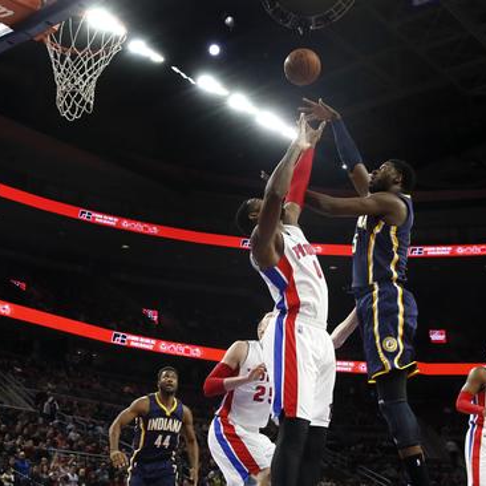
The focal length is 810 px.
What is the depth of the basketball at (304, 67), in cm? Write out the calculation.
Endpoints: (301, 47), (301, 86)
True size: about 29.0 cm
Size in the image = 86 - 47 = 39 px
Depth = focal length * true size / size in the image = 810 * 29.0 / 39 = 602.3 cm
